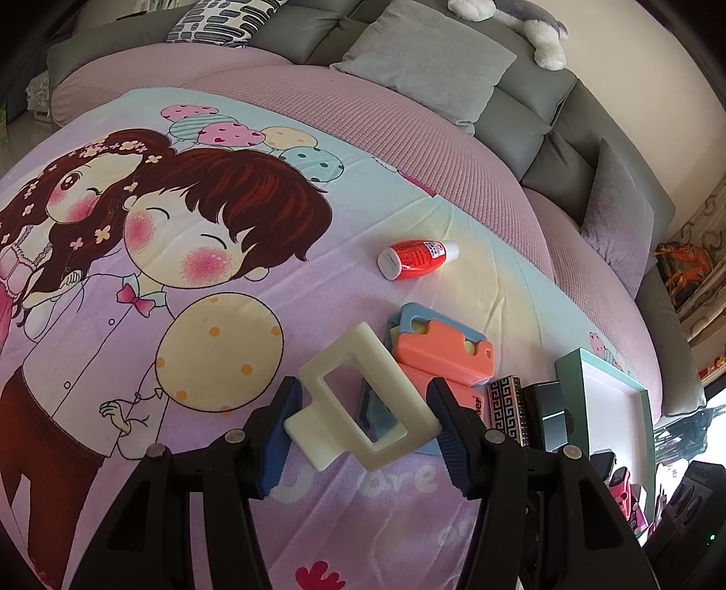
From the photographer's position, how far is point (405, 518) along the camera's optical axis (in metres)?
0.111

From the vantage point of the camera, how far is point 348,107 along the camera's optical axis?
0.353 meters

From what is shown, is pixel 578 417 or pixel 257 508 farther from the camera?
pixel 578 417

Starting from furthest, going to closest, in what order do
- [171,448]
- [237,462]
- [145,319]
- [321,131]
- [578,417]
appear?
[321,131]
[578,417]
[145,319]
[171,448]
[237,462]

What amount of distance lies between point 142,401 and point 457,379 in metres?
0.162

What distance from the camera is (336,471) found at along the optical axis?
113mm

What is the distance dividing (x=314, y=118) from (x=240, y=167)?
0.629 ft

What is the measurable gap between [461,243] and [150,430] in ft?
0.883

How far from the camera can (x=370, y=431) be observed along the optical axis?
12.3 centimetres

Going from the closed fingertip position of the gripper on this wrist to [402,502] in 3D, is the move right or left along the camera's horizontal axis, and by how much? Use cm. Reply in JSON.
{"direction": "right", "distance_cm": 2.1}

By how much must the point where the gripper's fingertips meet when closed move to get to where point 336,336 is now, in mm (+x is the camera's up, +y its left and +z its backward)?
(22, 13, -17)

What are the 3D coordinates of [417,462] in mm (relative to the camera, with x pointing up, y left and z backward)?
(-80, -30, -131)

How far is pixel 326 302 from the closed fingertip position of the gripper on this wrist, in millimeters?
51

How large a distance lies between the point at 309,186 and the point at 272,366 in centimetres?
14.3

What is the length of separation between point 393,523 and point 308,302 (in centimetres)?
12.6

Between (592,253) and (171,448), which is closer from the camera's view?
(171,448)

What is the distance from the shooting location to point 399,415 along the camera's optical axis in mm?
93

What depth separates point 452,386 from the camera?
0.464ft

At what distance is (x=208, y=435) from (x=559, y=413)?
0.715 feet

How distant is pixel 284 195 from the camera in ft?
0.596

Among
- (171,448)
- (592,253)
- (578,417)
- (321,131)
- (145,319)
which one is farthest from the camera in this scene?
(592,253)

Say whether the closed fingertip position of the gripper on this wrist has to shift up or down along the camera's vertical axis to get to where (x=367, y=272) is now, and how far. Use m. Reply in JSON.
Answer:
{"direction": "up", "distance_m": 0.060}

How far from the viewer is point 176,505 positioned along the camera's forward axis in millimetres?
49

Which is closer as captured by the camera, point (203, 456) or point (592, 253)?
point (203, 456)

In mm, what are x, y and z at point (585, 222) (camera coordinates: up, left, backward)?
(265, -657, -593)

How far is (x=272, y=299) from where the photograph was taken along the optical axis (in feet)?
0.467

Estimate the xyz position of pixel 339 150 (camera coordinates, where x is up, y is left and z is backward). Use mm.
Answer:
(166, 23, -250)
